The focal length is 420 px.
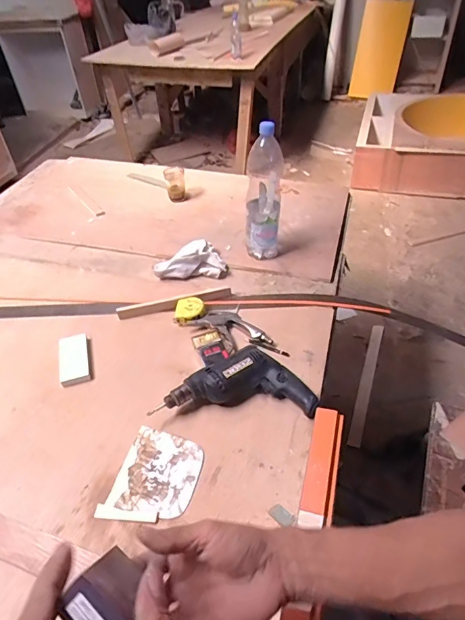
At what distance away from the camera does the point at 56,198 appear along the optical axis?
1.409m

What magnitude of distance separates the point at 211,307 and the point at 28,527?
557 millimetres

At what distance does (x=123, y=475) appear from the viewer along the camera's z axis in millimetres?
711

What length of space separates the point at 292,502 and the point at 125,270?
2.350 ft

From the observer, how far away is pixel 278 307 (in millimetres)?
979

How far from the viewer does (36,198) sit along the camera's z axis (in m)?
1.420

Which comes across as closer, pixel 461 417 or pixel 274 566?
pixel 274 566

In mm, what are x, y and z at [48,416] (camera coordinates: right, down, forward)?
(-351, 203, 800)

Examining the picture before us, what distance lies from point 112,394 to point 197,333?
0.218 m

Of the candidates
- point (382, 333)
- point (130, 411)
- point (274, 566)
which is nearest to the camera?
point (274, 566)

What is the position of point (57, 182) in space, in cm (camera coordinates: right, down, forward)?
(-62.0, -45.3, 148.1)

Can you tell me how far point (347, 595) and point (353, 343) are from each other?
175.6 cm

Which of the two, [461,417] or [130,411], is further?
[461,417]

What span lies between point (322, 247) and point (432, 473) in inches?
26.47

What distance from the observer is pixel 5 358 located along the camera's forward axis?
0.908 meters

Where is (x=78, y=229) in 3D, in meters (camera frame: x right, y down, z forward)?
(-0.466, -0.243, 1.271)

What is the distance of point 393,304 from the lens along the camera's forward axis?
7.451ft

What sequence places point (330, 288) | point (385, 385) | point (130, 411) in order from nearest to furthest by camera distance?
1. point (130, 411)
2. point (330, 288)
3. point (385, 385)

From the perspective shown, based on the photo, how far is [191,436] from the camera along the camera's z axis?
75.4 centimetres

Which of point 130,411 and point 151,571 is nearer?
point 151,571

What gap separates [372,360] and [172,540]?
1717mm

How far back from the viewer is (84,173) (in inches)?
59.46

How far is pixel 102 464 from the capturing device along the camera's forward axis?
724 millimetres
